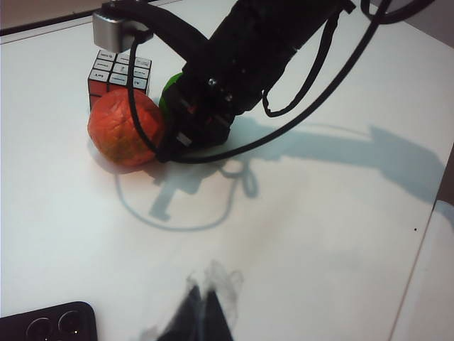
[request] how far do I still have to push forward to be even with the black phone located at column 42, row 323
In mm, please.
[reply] 78 mm
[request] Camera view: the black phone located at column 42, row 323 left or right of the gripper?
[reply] left
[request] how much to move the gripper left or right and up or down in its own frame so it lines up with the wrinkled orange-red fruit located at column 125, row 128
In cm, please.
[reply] 8.9 cm to the left, 2.7 cm down
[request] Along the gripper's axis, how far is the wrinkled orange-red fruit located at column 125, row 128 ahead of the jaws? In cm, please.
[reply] 20.7 cm
